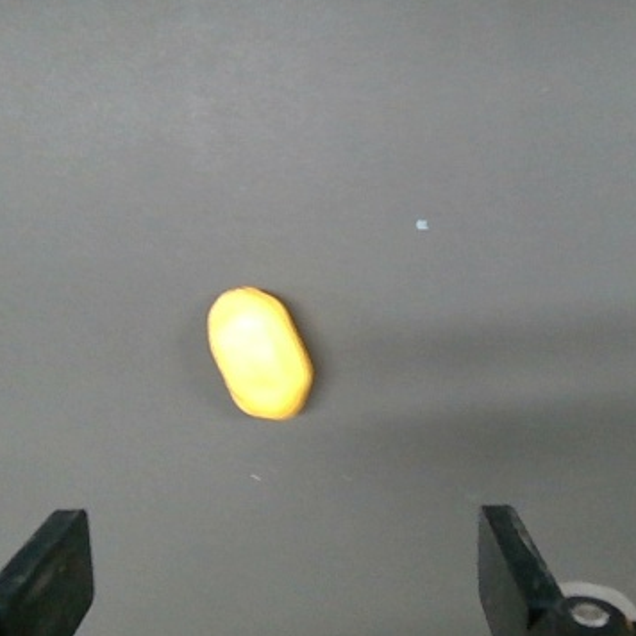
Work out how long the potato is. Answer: 10 cm.
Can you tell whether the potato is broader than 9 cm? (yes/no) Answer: No.
